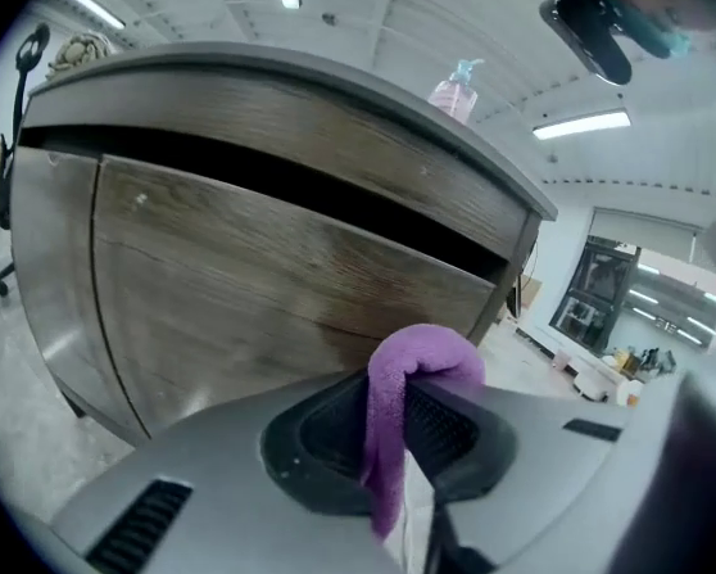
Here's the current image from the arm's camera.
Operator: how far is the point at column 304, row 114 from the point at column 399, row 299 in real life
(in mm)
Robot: 133
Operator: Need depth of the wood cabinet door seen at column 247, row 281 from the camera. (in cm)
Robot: 12.1
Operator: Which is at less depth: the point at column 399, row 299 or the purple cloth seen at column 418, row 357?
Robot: purple cloth seen at column 418, row 357
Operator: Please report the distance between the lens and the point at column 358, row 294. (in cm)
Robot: 13.2
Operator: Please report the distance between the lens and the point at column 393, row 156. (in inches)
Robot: 3.9
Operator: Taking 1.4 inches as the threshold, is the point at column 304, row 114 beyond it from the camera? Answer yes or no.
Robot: Yes.
